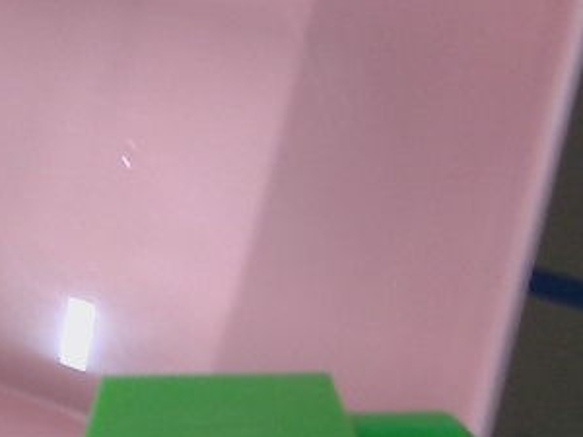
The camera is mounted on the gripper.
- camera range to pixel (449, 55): 36.7 centimetres.
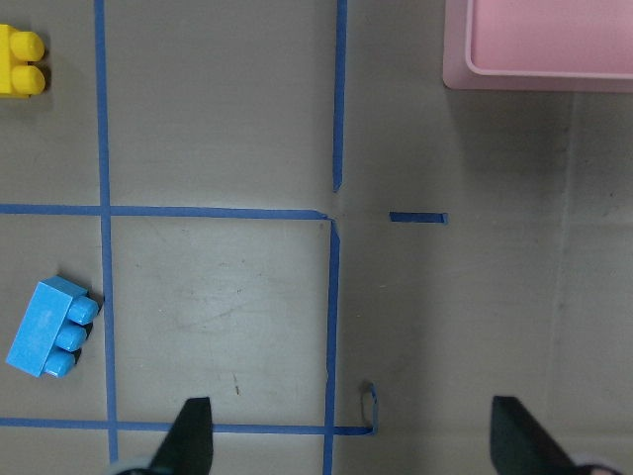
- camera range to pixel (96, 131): 46.8 centimetres.
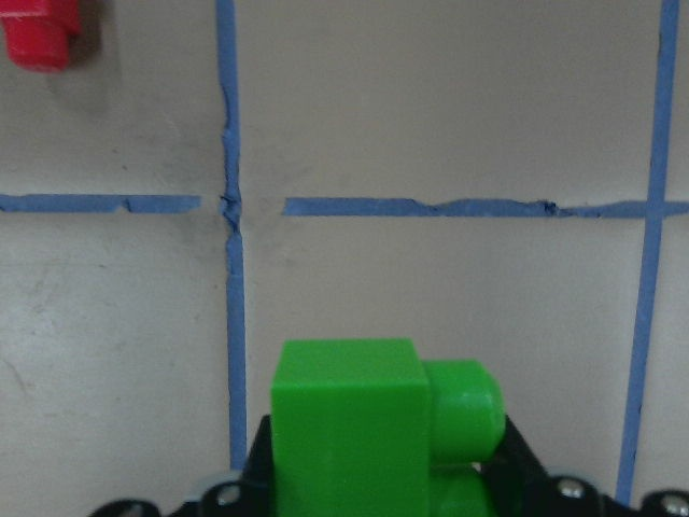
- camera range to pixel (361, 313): 29.0 centimetres.
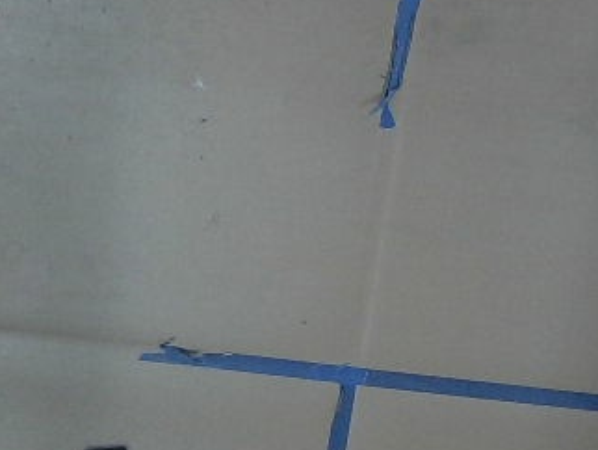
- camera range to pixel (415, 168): 44.0 centimetres.
